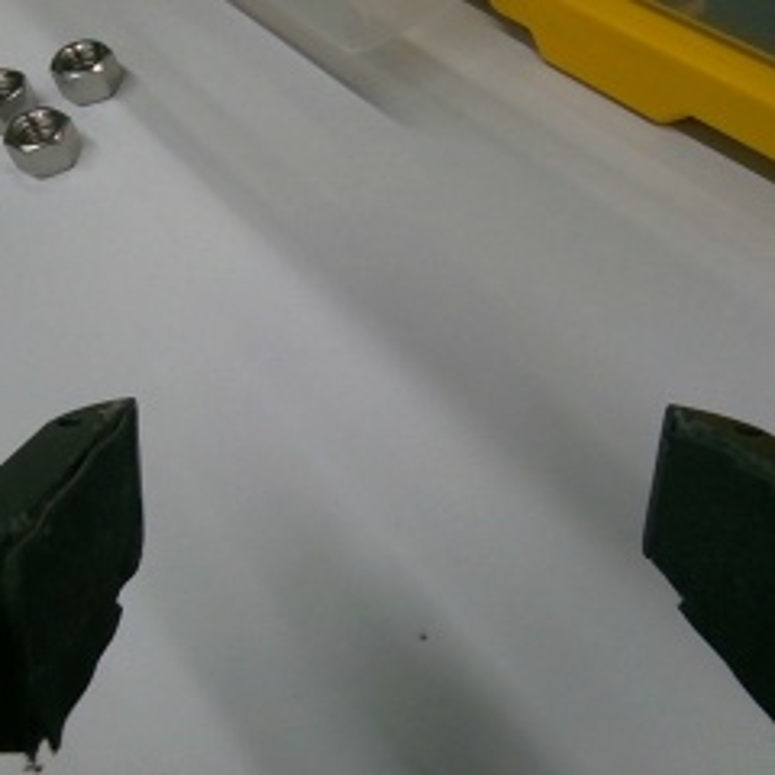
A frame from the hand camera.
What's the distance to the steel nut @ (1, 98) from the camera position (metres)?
Roughly 0.244 metres.

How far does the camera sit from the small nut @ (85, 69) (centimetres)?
Roughly 24.7 centimetres.

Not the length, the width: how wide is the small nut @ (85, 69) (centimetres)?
Roughly 2.4 centimetres.

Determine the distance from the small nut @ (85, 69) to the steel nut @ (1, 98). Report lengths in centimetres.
Roughly 3.1 centimetres.

